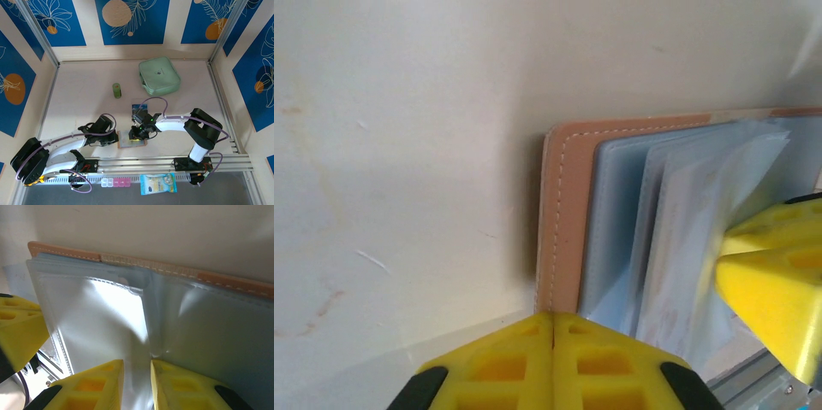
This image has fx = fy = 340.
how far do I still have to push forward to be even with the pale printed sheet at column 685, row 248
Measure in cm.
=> 2.6 cm
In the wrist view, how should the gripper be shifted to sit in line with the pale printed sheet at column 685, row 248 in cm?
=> right 4.4 cm, up 1.0 cm
